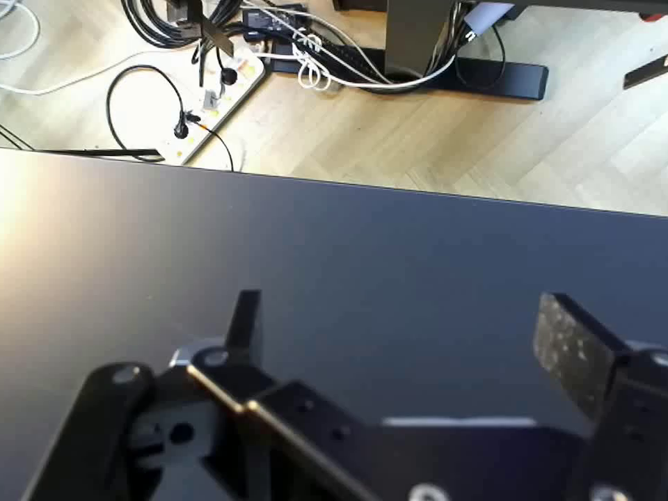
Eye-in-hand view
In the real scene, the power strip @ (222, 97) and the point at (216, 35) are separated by 0.15m, point to point.
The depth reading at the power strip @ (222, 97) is 1.32m.
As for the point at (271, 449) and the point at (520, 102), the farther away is the point at (520, 102).
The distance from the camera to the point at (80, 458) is 0.08m.
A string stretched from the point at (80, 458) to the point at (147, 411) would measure 0.02m.
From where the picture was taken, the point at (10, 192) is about 0.49m away.
